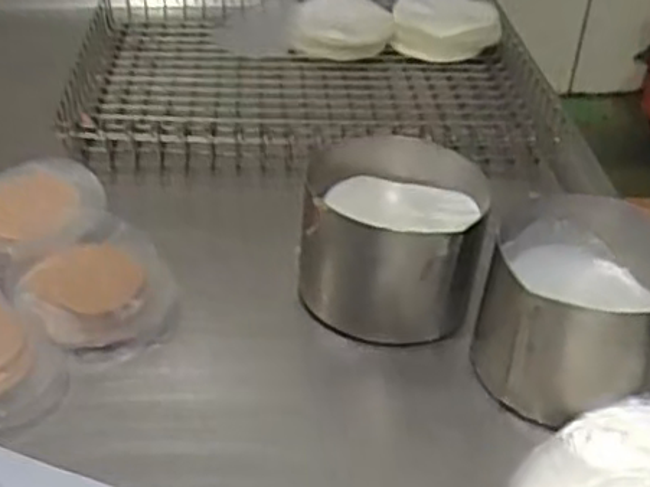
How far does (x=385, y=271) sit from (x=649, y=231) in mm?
200

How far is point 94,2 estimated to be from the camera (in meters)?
1.138

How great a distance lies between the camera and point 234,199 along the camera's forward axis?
0.861 metres

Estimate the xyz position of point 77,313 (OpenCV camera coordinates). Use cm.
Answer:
(-18.6, 5.3, 66.3)

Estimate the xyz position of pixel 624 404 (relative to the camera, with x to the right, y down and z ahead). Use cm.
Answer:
(19.9, 10.7, 60.4)

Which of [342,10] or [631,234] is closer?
[631,234]

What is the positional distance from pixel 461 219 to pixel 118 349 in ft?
0.914

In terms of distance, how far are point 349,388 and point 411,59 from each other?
54.6 centimetres

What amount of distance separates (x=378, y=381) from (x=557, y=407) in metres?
0.126

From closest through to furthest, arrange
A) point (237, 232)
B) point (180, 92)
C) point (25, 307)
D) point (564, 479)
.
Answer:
point (564, 479) < point (25, 307) < point (237, 232) < point (180, 92)

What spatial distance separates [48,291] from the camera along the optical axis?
2.282 feet

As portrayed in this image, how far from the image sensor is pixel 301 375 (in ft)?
2.167

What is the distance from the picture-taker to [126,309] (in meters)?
0.661

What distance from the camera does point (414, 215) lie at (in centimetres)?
69.2

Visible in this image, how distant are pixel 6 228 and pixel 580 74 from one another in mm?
2210

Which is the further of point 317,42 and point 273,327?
point 317,42

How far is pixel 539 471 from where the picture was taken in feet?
1.828

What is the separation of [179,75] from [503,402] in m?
0.556

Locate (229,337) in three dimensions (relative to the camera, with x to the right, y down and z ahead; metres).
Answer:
(-0.075, 0.074, 0.697)

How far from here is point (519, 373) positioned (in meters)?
0.616

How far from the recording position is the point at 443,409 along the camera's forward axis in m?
0.639

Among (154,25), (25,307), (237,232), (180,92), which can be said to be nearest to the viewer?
(25,307)

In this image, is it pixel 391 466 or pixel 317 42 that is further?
pixel 317 42
